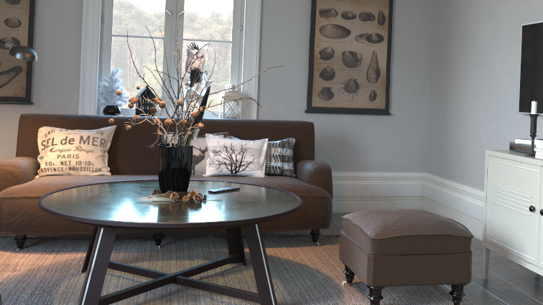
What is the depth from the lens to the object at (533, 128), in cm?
347.4
